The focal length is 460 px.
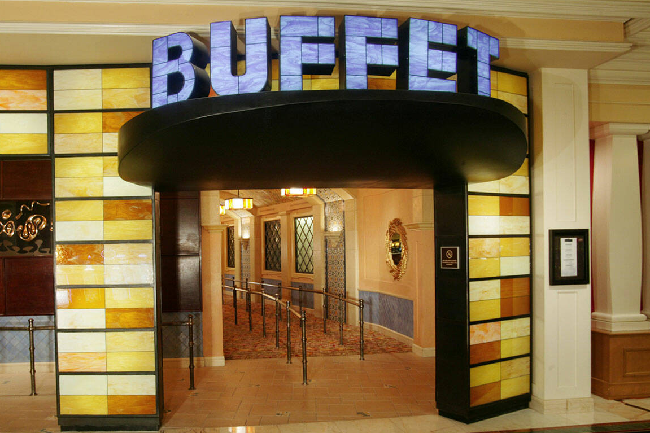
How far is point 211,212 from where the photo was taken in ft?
22.0

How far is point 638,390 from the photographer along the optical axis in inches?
195

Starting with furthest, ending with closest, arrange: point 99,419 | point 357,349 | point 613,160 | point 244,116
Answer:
point 357,349, point 613,160, point 99,419, point 244,116

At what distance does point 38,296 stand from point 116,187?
3.60 m

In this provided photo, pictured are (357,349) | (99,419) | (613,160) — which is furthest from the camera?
(357,349)

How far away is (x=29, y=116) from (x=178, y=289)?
2991 mm

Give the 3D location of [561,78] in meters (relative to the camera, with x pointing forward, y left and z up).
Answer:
(4.61, -2.34, 1.37)

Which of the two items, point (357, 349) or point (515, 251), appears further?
point (357, 349)

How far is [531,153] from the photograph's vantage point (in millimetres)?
4683

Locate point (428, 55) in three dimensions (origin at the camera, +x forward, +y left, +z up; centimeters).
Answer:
(313, -70, 109)

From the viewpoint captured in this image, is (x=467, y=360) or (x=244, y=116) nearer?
(x=244, y=116)

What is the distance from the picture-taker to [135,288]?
4.16 m

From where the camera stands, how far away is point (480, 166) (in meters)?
3.53

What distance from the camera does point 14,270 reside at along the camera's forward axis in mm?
6650

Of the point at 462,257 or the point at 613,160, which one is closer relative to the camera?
the point at 462,257

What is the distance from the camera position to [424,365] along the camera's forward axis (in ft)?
20.8

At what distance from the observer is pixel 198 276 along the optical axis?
6421 mm

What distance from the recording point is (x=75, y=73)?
4209 millimetres

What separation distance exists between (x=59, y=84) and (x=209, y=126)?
2583mm

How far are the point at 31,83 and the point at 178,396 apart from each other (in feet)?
11.6

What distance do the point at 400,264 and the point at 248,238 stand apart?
7.83 metres

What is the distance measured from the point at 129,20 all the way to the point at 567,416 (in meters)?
5.24

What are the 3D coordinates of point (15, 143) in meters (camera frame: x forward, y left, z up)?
(4.21, 2.83, 0.67)
